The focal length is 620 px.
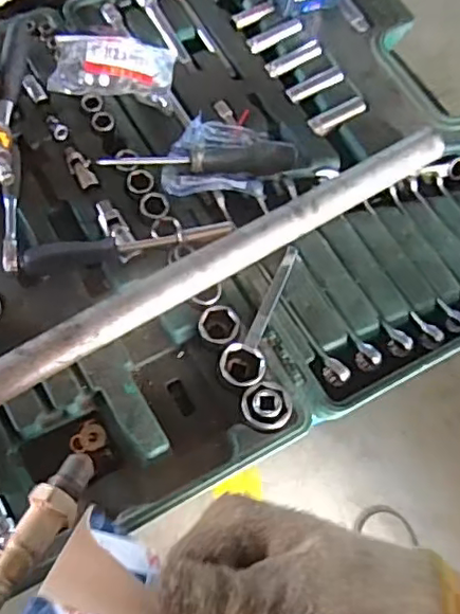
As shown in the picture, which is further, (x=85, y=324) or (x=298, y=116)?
(x=298, y=116)

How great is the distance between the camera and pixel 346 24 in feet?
2.395

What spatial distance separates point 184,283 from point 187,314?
1.51 inches

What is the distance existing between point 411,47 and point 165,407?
1868 mm

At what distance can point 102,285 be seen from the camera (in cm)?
58.5

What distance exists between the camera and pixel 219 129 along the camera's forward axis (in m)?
0.652

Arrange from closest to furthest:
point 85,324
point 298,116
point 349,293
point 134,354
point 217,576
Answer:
point 217,576 → point 85,324 → point 134,354 → point 349,293 → point 298,116

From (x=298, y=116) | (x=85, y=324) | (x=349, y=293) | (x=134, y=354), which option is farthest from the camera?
(x=298, y=116)

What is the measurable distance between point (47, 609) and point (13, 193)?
0.437 meters

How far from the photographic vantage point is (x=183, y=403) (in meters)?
0.550

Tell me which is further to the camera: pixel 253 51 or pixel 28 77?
pixel 253 51

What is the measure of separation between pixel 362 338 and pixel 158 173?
0.251 meters

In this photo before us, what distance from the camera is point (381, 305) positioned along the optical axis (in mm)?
610

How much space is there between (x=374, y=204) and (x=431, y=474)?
110.5 centimetres

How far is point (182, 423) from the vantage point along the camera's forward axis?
54.0 cm

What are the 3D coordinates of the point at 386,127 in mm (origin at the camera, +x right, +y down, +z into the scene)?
(158, -184, 688)

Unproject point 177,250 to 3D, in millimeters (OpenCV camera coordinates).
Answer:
(-51, -50, 566)

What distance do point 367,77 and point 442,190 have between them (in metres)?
0.149

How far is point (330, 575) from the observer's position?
0.263 metres

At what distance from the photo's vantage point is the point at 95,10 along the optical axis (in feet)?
2.368

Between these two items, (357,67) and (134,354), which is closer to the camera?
(134,354)

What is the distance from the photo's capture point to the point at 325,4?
2.431ft

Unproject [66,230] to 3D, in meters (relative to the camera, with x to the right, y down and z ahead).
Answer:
(-0.161, -0.073, 0.593)
